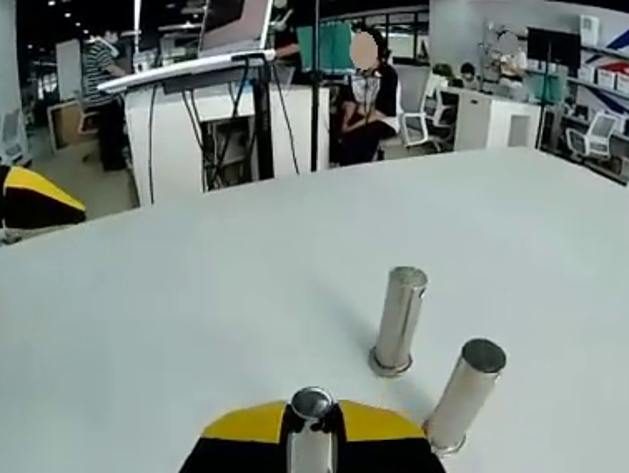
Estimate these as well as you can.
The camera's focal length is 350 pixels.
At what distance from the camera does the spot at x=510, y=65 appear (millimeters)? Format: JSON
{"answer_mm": 3518}
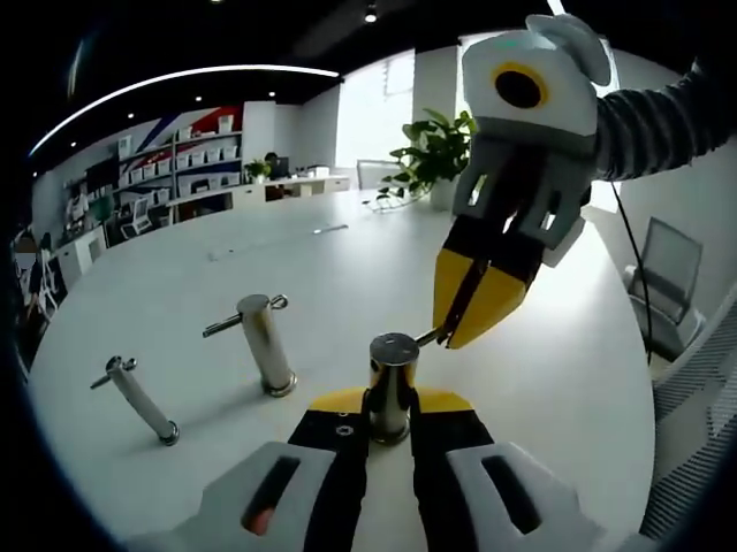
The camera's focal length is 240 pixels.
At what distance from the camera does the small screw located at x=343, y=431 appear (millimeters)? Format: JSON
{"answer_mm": 70}
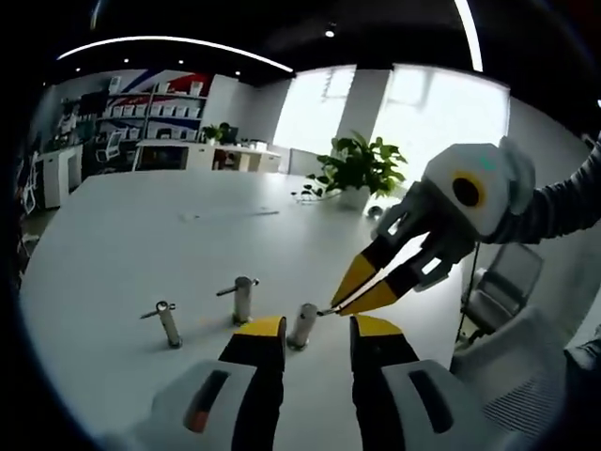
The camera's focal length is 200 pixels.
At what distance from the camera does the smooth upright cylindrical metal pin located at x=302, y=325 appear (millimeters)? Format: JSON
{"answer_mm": 191}
